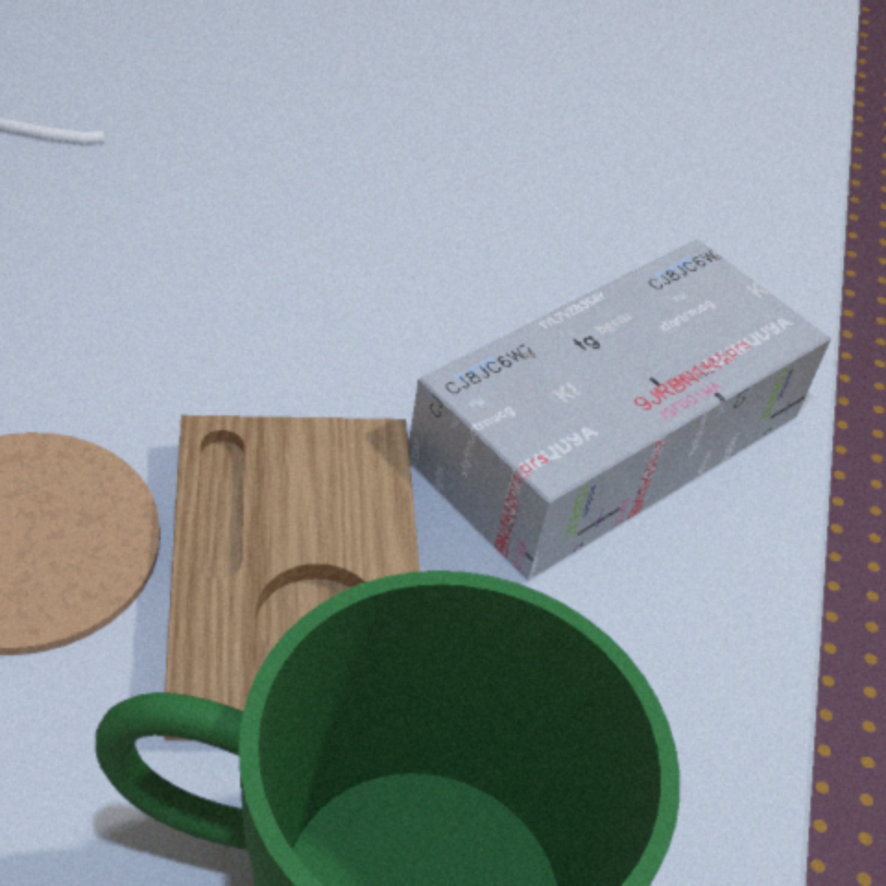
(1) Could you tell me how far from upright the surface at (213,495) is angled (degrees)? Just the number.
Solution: 90
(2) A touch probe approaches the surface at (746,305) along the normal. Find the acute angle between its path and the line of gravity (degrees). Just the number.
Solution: 0
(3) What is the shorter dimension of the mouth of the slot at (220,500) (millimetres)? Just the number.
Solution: 14
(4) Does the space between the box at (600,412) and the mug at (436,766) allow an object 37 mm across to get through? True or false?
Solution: True
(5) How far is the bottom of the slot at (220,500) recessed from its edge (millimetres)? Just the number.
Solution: 6
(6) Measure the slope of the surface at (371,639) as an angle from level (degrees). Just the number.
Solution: 87
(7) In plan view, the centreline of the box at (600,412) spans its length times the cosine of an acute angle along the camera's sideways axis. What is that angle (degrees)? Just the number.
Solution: 40
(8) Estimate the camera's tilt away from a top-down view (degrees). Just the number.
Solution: 43
